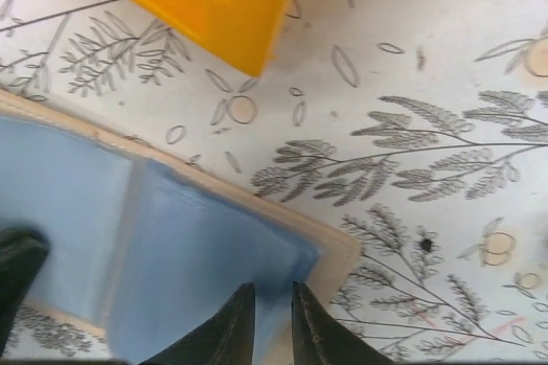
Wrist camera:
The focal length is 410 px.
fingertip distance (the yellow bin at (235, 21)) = 9.4 centimeters.
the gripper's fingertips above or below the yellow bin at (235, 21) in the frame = Below.
